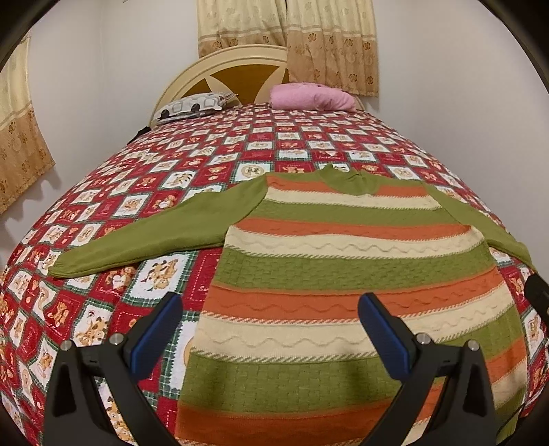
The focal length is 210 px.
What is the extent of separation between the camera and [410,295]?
0.608 ft

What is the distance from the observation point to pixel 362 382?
0.129 meters

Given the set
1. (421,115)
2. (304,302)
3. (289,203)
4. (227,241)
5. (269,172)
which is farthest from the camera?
(421,115)

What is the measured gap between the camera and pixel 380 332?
0.079 m

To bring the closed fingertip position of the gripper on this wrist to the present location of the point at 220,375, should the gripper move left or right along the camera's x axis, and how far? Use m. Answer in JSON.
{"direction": "left", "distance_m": 0.040}

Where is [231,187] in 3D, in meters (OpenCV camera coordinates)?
(-0.071, -0.089, 0.395)

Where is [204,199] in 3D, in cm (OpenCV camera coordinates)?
(-11.3, -6.1, 35.9)

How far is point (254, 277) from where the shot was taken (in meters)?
0.225

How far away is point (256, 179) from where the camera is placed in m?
0.399

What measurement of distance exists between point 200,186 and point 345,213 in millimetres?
298

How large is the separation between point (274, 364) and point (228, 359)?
4.0cm

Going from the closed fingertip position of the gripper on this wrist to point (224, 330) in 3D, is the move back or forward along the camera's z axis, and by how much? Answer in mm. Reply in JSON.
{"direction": "forward", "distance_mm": 46}

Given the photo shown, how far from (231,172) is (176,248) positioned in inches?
9.76

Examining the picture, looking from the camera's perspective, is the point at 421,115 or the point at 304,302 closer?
the point at 304,302

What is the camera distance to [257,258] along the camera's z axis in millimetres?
246

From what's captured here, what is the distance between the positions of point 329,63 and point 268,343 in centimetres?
185.9

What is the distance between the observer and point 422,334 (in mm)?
62

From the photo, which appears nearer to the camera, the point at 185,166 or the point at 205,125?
the point at 185,166

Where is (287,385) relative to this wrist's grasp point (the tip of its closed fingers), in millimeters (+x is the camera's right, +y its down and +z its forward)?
(16, 89, 7)

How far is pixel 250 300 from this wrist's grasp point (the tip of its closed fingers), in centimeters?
8.0

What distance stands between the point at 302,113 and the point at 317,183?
34.53 inches

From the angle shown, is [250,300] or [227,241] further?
[227,241]

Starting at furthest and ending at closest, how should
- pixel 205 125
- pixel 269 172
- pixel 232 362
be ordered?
pixel 205 125
pixel 269 172
pixel 232 362

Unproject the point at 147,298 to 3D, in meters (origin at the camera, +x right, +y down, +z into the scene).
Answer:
(-0.145, 0.079, 0.214)

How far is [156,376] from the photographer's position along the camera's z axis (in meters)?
0.144

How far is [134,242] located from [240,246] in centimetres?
18.2

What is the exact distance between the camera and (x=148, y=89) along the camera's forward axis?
4.465 feet
